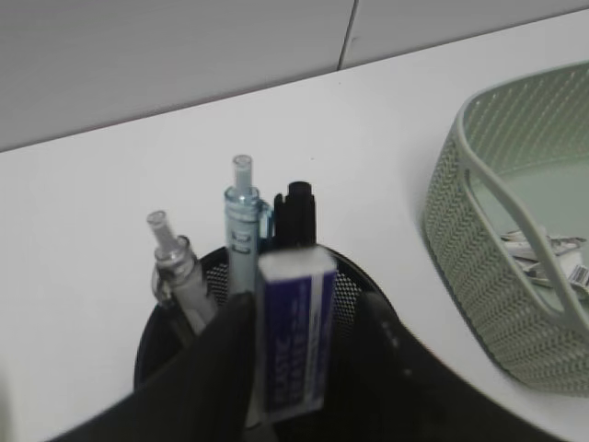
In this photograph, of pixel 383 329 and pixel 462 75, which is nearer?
pixel 383 329

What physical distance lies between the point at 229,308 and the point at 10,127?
0.238 metres

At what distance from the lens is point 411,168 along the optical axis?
1.018 feet

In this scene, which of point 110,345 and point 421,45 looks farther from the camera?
point 421,45

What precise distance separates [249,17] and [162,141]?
0.320 feet

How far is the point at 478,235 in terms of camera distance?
0.214m

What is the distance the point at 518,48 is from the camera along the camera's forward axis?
0.393m

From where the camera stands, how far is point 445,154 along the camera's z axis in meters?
0.223

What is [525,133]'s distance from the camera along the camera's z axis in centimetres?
29.2

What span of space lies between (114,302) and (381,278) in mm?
148

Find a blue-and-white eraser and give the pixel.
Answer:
(294, 332)

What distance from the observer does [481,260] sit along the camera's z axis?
219 millimetres

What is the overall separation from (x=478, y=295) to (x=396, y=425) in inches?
7.06

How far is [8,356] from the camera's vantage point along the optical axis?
0.221m

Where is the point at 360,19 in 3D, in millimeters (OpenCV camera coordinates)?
(48, -134, 334)

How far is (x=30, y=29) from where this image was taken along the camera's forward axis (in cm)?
23.7

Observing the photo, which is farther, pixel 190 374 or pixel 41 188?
pixel 41 188

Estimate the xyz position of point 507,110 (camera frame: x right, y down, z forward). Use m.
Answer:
(0.121, -0.053, 0.260)
